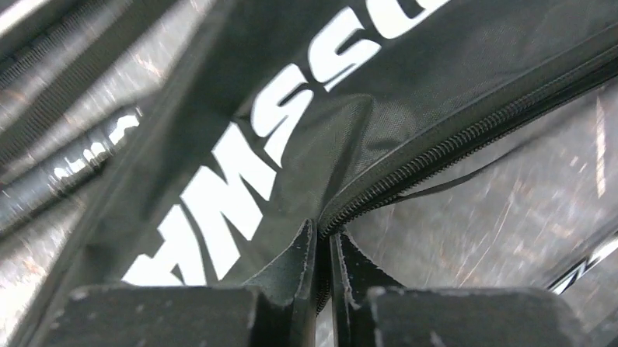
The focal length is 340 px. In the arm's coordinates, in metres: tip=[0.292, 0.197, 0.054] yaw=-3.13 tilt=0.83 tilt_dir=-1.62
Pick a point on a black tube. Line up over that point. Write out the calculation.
Black tube: at (56, 178)
Spot straight below the gripper: (320, 212)
Error right in the image ≈ -0.146 m
Error up in the image ≈ 0.020 m
Image right, in the arm's axes = (cos(yaw), sin(yaw)) = (cos(-3.13), sin(-3.13)) = (-1.000, -0.012)
Image up, in the arm's axes = (-sin(yaw), cos(yaw)) = (0.012, -1.000)
Move = error right × image right + error up × image up = -0.146 × (-1.000, -0.012) + 0.020 × (0.012, -1.000) = (0.146, -0.018) m
Goal = tip + move = (0.292, 0.197) + (0.146, -0.018) = (0.438, 0.179) m
Distance to move = √(0.146² + (-0.018)²) = 0.147 m
Already lined up (within 0.02 m)? 0.147 ≥ 0.02, so no
